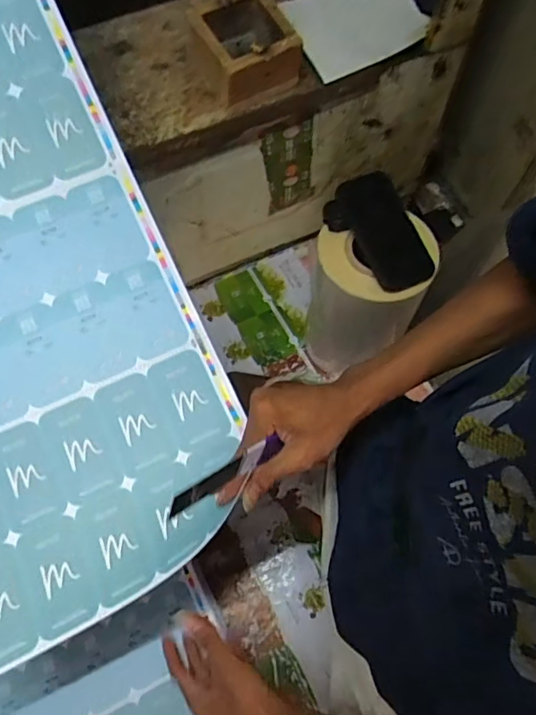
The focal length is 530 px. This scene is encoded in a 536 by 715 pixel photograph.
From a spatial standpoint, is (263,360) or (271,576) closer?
(271,576)

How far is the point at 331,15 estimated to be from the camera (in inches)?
34.78

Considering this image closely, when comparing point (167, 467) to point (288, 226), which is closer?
point (167, 467)

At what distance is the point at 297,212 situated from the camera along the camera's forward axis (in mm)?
1026

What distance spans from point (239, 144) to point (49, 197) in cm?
38.7

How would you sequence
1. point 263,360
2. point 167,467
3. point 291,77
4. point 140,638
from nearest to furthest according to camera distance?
point 167,467 → point 140,638 → point 291,77 → point 263,360

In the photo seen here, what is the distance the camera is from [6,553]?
477 millimetres

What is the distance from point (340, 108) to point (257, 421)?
63.2 centimetres

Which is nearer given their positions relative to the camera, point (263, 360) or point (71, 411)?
point (71, 411)

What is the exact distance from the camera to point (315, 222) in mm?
1069

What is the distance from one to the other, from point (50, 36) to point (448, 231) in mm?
1026

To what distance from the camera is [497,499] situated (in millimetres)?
345

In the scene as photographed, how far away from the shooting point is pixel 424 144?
1.049 metres

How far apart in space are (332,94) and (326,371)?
460 millimetres

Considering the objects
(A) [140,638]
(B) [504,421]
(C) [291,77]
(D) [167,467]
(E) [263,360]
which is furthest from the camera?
(E) [263,360]

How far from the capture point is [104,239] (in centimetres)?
53.6

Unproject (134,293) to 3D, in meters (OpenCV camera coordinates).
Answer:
(-0.133, -0.064, 0.532)

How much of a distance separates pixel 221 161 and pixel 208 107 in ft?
0.303

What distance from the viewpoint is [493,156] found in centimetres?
104.2

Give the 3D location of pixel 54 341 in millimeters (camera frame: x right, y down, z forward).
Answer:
(-207, -15, 520)

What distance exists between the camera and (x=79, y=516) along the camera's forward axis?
1.599 ft

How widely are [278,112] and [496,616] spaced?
72.2cm

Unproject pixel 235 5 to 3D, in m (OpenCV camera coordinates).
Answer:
(-0.046, -0.500, 0.759)
